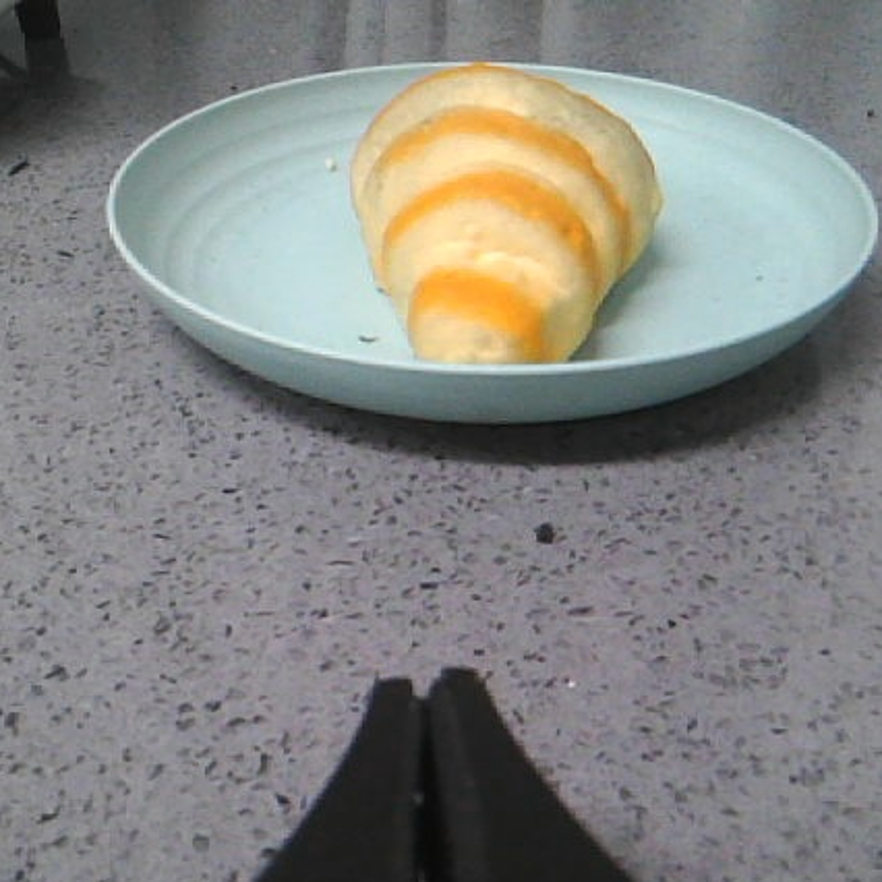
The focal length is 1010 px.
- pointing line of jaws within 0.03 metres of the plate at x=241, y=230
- Nope
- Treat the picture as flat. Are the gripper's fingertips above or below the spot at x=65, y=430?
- Below.
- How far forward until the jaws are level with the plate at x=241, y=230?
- 210 millimetres forward.
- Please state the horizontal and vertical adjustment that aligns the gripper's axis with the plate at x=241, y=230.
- 54 millimetres left, 33 millimetres up.
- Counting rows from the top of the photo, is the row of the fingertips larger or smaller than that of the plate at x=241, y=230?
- Larger.
